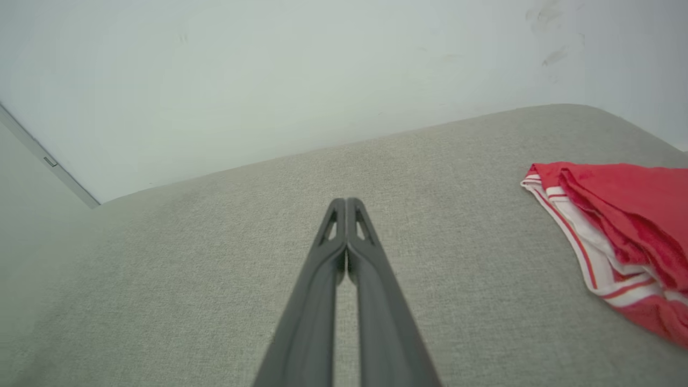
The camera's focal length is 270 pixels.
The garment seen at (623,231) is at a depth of eighteen centimetres.
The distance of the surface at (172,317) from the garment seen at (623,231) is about forty centimetres.
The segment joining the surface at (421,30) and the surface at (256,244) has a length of fifty-one centimetres.
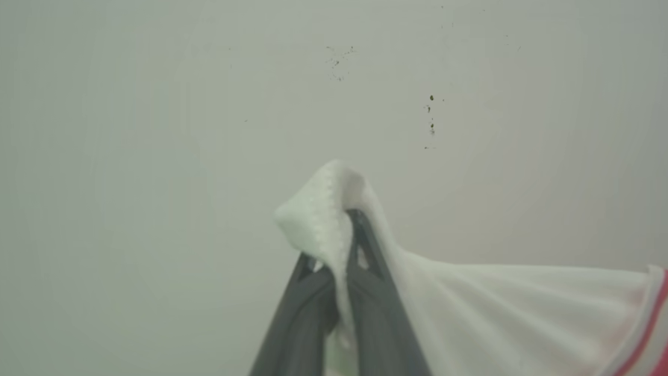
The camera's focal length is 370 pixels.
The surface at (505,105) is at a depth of fifty-three centimetres.
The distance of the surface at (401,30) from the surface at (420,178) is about twenty-two centimetres.
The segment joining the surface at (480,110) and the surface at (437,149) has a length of nine centimetres.
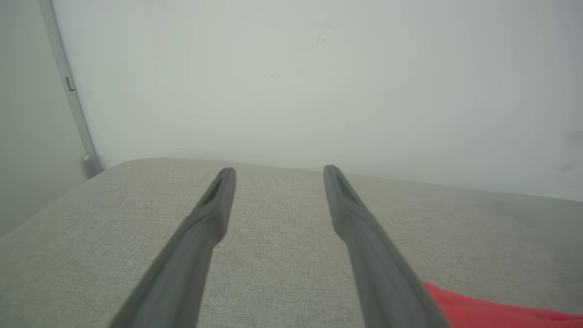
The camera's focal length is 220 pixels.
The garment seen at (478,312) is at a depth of twenty centimetres.
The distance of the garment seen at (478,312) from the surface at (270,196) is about twenty-eight centimetres.
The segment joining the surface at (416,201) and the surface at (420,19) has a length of forty centimetres.
